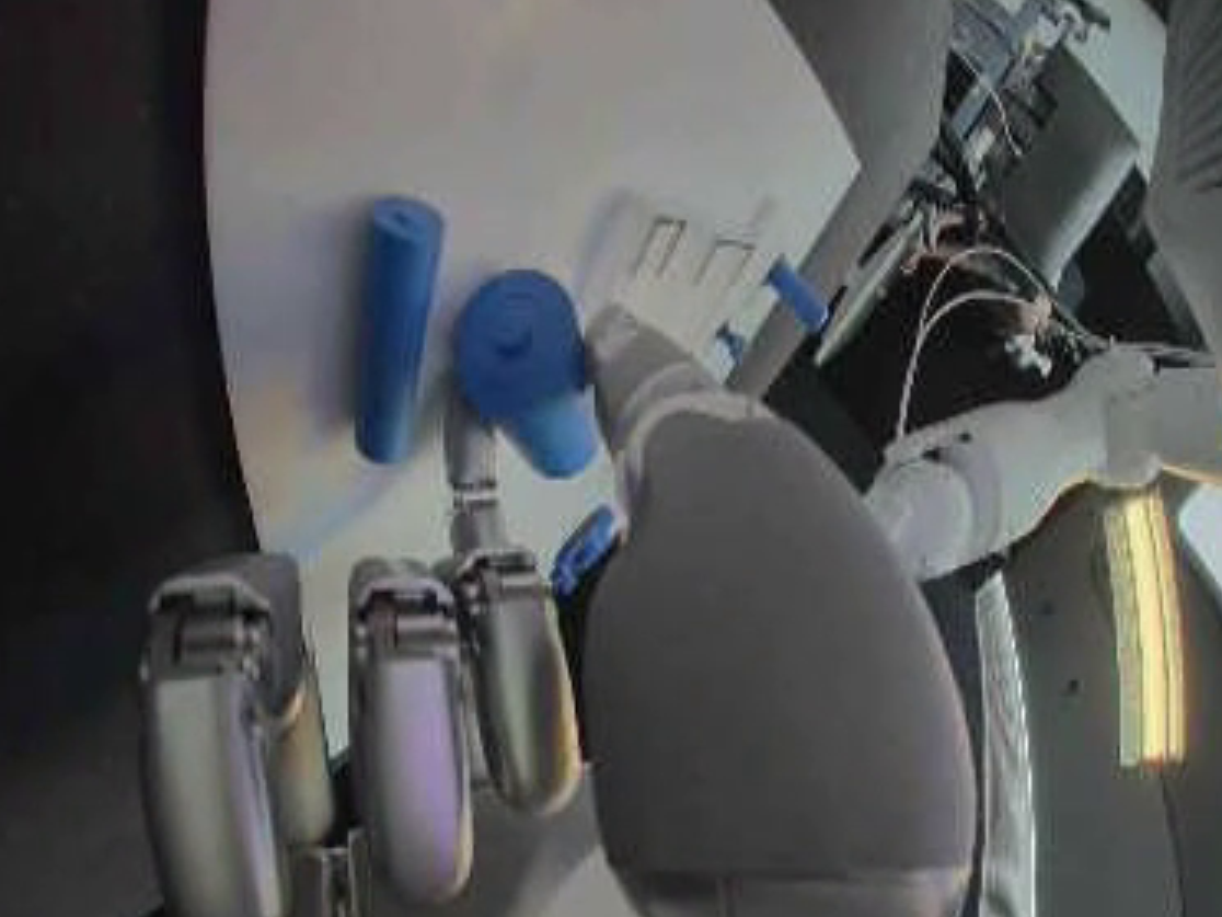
### Along whichever side is longest, how long is the thick blue cylinder seen at (x=405, y=235)? Roughly is fine.
5 centimetres

